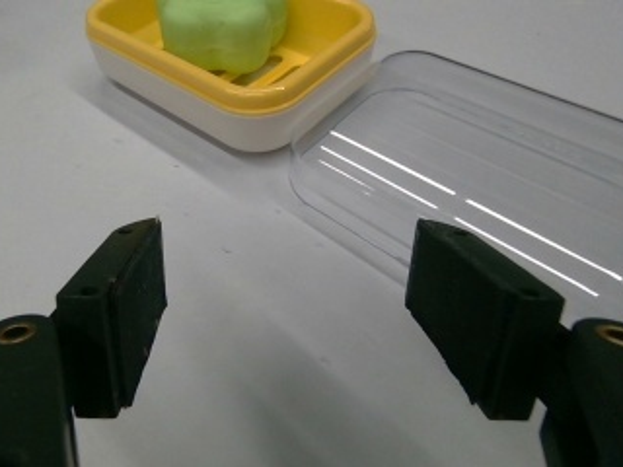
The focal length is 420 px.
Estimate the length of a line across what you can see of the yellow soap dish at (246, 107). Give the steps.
Real size ≈ 13.0 cm
Edges: (108, 75), (366, 75)
Size in the image = 366 - 108 = 258 px
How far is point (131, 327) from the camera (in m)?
0.078
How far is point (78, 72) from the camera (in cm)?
24.4
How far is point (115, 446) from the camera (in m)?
0.124
